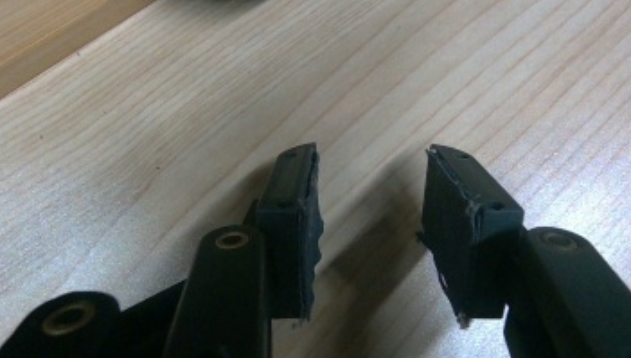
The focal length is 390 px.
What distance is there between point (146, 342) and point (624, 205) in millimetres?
127

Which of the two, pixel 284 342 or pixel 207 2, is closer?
pixel 284 342

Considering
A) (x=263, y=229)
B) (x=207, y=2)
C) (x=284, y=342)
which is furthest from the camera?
(x=207, y=2)

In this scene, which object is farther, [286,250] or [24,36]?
[24,36]

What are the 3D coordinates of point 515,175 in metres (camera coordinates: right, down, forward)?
(0.059, -0.001, 0.112)

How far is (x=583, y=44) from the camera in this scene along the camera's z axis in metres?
0.120

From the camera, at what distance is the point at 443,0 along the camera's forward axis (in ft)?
0.409

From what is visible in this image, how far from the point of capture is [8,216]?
4.49 inches

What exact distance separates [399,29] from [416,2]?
0.038 feet

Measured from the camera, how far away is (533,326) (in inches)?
2.42

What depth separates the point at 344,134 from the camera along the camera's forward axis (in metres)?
0.116

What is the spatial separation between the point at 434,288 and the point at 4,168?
0.418 ft

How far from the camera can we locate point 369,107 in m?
0.118

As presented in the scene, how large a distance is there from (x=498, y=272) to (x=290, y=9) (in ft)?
0.327

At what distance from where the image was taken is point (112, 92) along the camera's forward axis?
0.398 ft

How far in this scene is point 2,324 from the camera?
10.8 cm

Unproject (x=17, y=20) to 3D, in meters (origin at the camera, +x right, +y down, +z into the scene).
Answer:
(-0.087, -0.046, 0.116)

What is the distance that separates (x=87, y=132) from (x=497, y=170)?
0.122 meters

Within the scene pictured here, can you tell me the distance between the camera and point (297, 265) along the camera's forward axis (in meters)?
0.075

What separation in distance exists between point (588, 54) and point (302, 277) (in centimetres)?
11.7

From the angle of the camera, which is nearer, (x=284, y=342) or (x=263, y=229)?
(x=263, y=229)

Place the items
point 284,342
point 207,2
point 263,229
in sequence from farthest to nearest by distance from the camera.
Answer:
point 207,2, point 284,342, point 263,229

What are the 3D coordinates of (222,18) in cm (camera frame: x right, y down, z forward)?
(-3.0, -5.2, 12.5)
